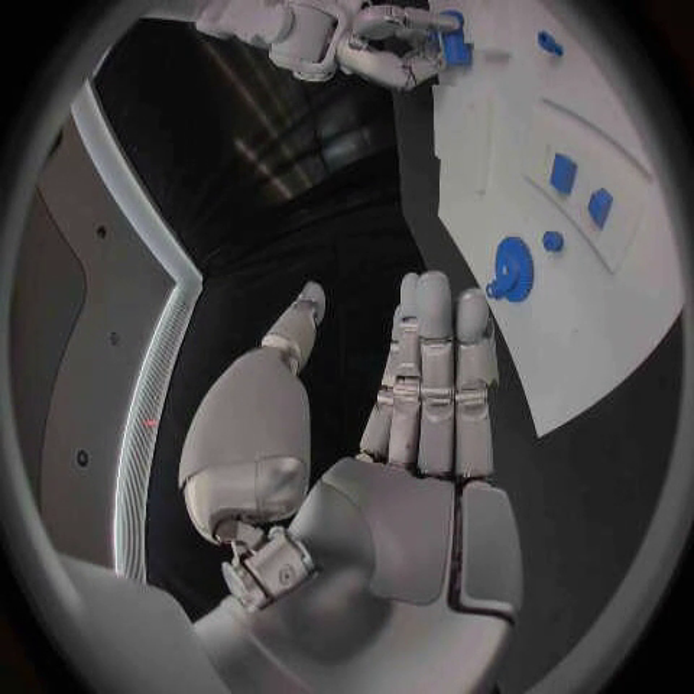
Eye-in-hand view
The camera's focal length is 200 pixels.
camera depth of point (477, 211): 8.2 inches
point (187, 247) or point (302, 253) nearer camera: Point (302, 253)
farther of point (216, 278) and point (409, 151): Point (216, 278)
